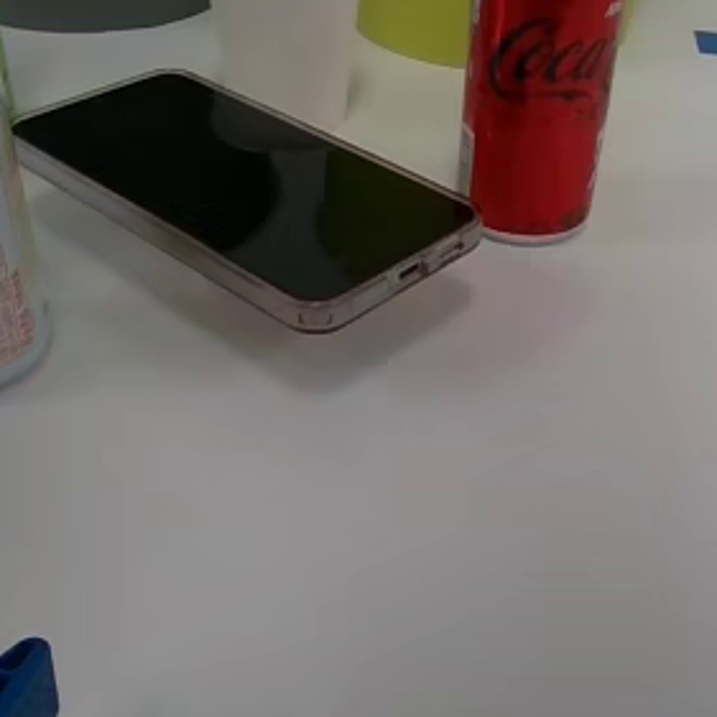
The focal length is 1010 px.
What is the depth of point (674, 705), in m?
0.222
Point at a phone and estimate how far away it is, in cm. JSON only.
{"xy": [299, 225], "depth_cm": 30.3}
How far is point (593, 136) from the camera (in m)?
0.355
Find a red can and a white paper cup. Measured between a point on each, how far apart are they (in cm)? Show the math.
Red can: pixel (544, 16), depth ≈ 32.0 cm
White paper cup: pixel (287, 3), depth ≈ 39.2 cm
Gap in the image plane ≈ 9.7 cm
Depth gap = 39.2 − 32.0 = 7.2 cm
Straight-line distance = √(gap in the image plane² + depth gap²) = √(9.7² + 7.2²) = 12.1 cm
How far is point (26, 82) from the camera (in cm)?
47.3
